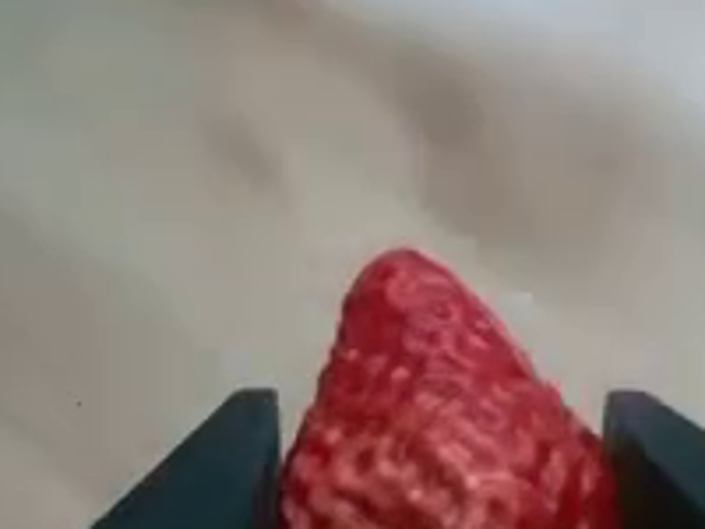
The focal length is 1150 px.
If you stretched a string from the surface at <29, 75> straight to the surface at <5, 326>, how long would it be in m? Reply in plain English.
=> 0.073 metres or so.
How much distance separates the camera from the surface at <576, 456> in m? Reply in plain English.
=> Somewhere near 0.100 metres.
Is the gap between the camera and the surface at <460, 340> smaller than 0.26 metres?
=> yep
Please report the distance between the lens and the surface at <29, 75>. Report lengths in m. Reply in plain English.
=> 0.290 metres or so.
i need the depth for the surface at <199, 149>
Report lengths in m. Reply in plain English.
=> I'd estimate 0.274 metres.
